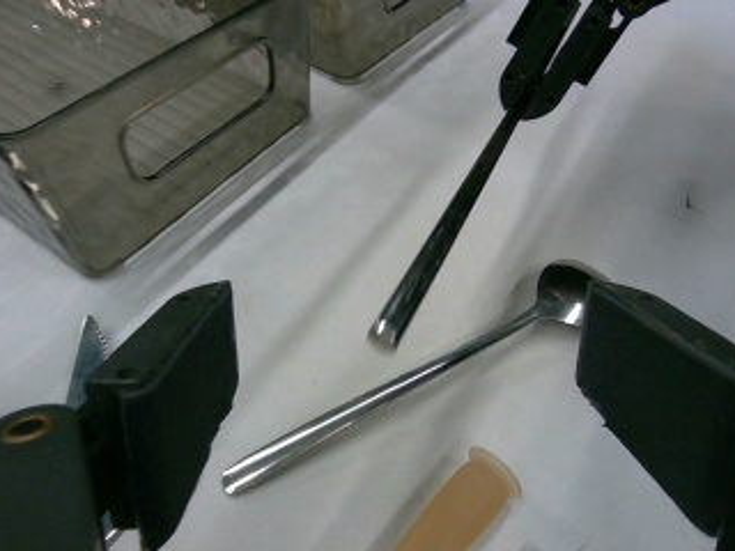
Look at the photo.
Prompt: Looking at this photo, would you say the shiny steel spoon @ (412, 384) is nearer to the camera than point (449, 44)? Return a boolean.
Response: True

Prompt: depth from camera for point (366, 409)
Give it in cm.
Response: 18.1 centimeters

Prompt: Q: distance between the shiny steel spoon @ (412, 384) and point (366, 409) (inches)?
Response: 0.8 inches

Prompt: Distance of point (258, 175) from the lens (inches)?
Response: 10.0 inches

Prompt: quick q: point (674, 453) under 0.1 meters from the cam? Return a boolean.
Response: True

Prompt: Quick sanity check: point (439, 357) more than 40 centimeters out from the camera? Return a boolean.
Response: False

